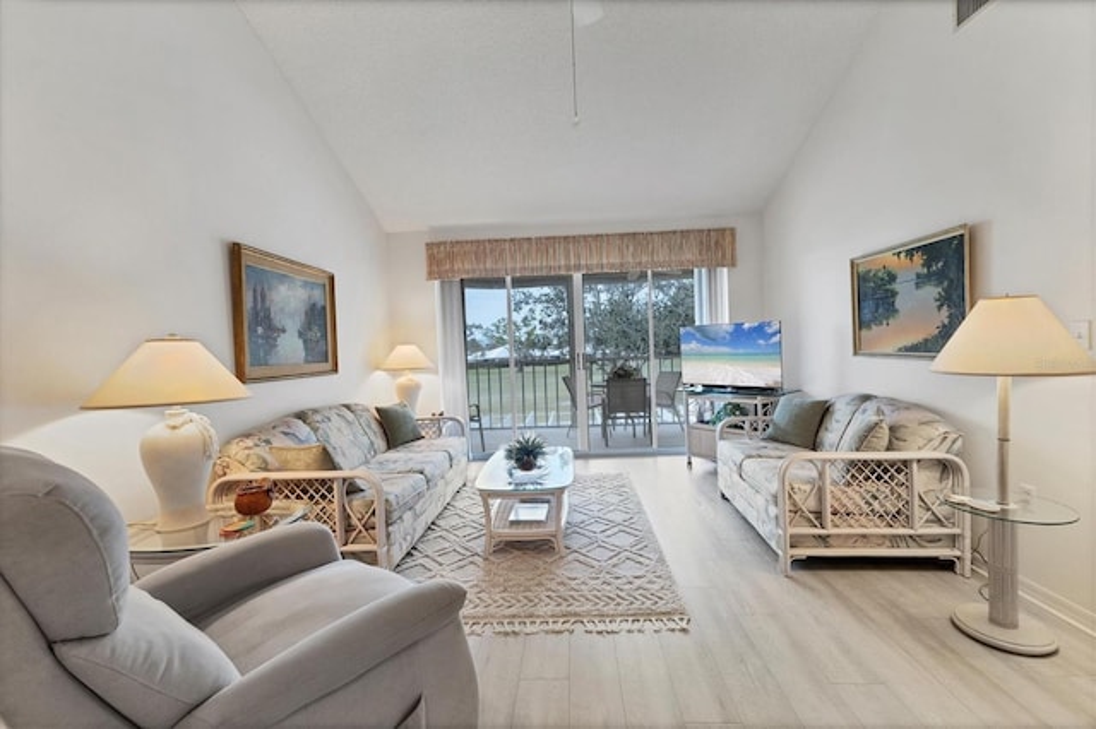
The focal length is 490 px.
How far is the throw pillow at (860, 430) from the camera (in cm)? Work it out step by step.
Opposite edges: (840, 439), (889, 439)
Actual size ≈ 26.2 cm
Size in the image = 889 - 840 = 49 px
Distance from the camera = focal length * actual size / size in the image = 490 * 26.2 / 49 = 262.0 cm
